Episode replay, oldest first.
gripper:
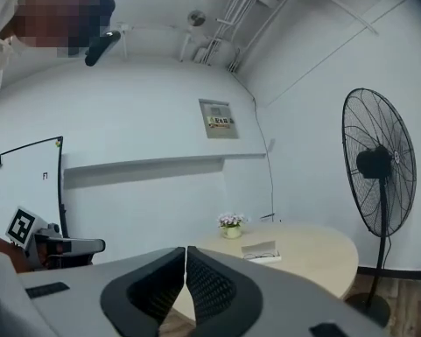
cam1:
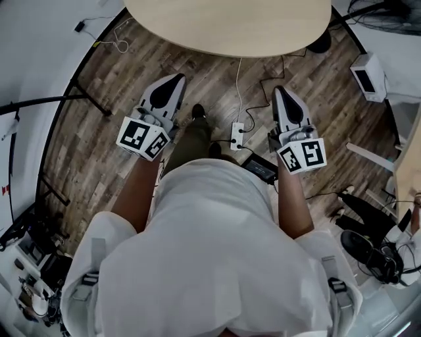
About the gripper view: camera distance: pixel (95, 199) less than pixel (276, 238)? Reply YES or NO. NO
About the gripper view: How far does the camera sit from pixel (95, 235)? Pixel (95, 235) is at a depth of 858 mm.
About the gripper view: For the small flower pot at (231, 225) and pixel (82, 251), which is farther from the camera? From the camera's viewpoint, the farther of the small flower pot at (231, 225) and pixel (82, 251) is the small flower pot at (231, 225).
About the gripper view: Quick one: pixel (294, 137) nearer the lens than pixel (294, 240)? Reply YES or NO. NO
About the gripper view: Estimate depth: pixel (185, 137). Seen from the camera, pixel (185, 137) lies at a depth of 1334 mm.
